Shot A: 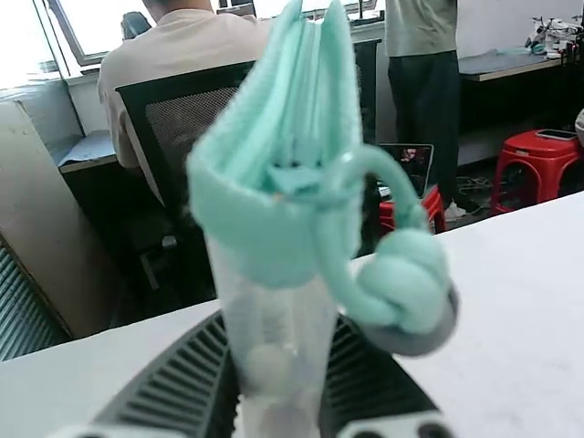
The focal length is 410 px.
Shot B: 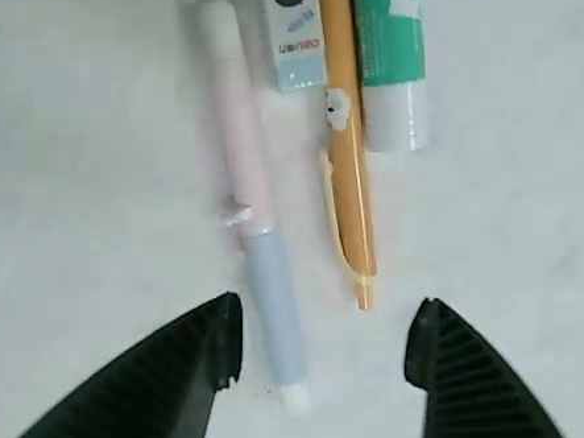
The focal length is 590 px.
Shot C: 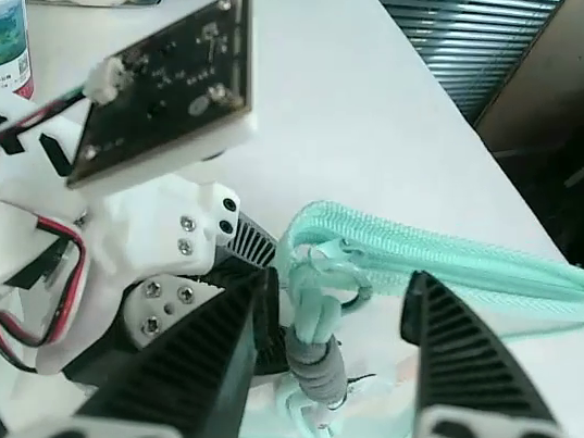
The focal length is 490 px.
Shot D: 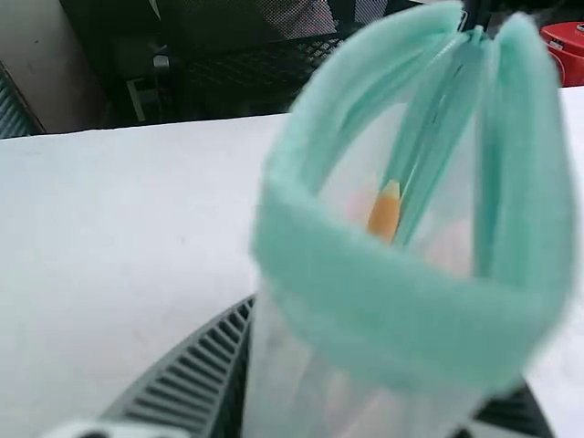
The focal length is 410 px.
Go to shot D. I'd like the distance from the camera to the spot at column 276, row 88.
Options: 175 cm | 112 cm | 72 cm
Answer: 72 cm
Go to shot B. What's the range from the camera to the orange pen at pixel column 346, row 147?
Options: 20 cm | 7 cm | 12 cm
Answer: 20 cm
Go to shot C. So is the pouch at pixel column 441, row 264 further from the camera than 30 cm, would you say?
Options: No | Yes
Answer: No
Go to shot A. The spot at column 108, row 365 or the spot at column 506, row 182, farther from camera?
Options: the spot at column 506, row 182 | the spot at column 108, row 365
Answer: the spot at column 506, row 182
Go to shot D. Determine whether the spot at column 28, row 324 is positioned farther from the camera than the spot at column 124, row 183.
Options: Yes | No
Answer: No
